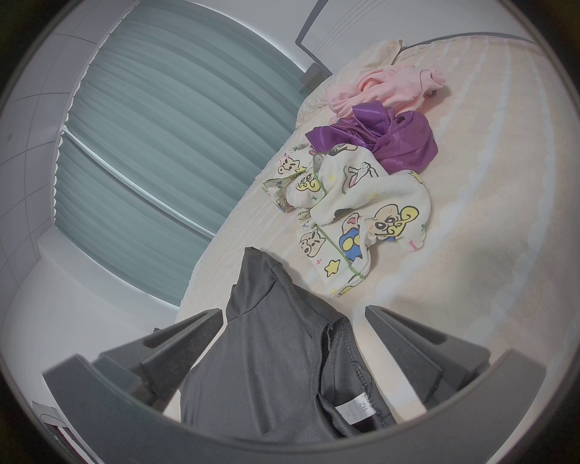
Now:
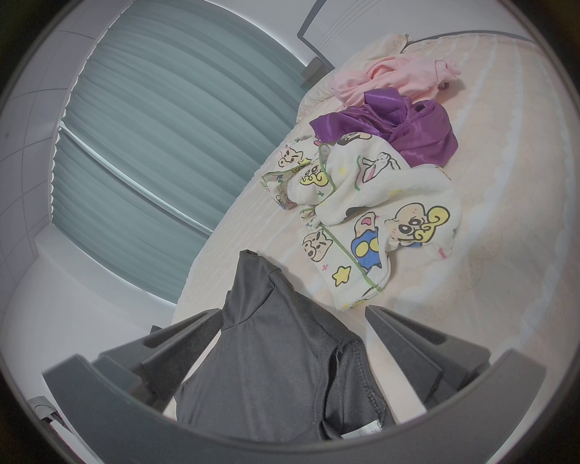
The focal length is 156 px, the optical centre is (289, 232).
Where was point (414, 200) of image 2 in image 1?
[391, 202]
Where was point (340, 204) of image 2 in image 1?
[330, 206]
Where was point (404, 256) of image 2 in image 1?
[384, 249]
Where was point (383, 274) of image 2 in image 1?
[363, 263]
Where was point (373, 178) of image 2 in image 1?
[355, 184]
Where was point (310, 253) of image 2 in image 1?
[306, 250]
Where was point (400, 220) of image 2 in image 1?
[378, 219]
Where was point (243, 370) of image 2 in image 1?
[246, 357]
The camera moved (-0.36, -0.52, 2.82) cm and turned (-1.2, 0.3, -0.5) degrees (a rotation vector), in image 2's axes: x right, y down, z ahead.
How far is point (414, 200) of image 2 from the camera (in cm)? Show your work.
In image 1: (391, 202)
Lens distortion: too large to triangulate
Estimated depth ≈ 10.0 cm
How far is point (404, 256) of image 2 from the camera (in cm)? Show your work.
In image 1: (384, 249)
Lens distortion: too large to triangulate
Estimated depth ≈ 11.2 cm
